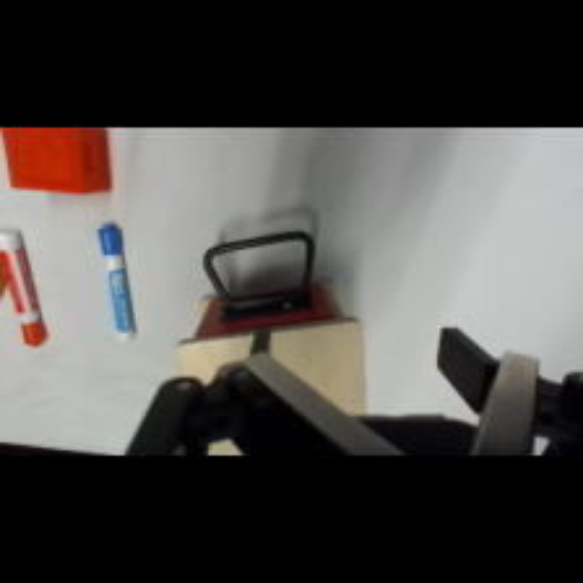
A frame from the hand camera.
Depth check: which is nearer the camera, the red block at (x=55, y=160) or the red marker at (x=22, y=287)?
The red block.
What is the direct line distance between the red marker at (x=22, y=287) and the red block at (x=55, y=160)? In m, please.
Around 0.148 m.
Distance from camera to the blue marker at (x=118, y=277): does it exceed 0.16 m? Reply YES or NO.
YES.
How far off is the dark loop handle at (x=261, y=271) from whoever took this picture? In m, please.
Around 0.347 m.
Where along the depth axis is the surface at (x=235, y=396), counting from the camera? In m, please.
Around 0.103 m.
